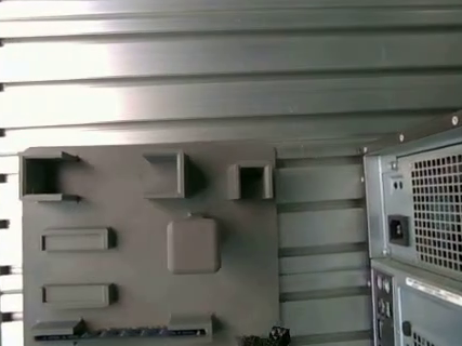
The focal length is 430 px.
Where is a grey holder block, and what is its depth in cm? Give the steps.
Location: (250, 178)
Endpoints: (227, 181), (272, 181)
Span in pixels = 272 − 227 = 45 px
True span ≈ 3.6 cm
Distance = focal length × true span / span in pixels = 430 × 3.6 / 45 = 34.4 cm
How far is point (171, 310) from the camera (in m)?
0.37
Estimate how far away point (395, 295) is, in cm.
32.7
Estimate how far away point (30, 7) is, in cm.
37.6
